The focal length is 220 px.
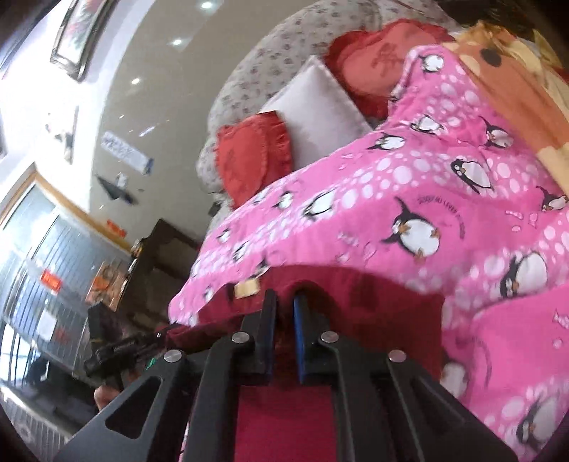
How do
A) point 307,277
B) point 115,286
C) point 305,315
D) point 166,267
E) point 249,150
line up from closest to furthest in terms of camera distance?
point 305,315, point 307,277, point 249,150, point 115,286, point 166,267

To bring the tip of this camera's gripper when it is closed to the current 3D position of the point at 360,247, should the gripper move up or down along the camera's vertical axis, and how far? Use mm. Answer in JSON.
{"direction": "up", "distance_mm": 28}

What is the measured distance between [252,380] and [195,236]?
202.9cm

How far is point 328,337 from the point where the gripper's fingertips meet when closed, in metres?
0.056

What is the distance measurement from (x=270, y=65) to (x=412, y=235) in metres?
0.781

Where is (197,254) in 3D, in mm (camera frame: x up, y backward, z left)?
(-150, -2022, 860)

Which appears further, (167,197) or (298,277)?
(167,197)

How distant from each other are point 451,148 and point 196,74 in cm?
125.7

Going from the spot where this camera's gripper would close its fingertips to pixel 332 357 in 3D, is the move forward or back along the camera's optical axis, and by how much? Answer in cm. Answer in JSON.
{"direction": "back", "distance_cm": 6.0}

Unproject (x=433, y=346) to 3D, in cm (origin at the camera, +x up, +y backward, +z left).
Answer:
(-7.1, -10.8, -9.8)

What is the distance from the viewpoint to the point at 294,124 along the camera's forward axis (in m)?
0.584

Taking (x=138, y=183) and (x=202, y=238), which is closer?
(x=138, y=183)

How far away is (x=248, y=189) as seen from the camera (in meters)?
0.706

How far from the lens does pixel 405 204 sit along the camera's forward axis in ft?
0.553

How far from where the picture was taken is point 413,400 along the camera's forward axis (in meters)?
0.043

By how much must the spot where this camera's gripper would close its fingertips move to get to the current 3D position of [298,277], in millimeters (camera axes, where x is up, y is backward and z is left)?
(-2, -85, -12)

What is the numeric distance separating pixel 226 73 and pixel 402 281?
123.7 cm

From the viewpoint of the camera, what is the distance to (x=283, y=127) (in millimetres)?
578

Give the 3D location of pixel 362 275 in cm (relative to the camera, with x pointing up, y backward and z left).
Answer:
(-3.0, -17.2, -6.4)

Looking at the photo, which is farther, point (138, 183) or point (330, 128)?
point (138, 183)

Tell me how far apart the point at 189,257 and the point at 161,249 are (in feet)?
1.082

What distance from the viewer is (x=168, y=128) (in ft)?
3.722

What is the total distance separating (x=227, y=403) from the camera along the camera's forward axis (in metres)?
0.046

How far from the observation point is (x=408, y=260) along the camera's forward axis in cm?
15.7

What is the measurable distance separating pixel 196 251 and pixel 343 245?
2.003 metres

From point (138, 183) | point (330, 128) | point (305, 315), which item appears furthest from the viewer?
point (138, 183)

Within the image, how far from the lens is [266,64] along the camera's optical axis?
23.85 inches
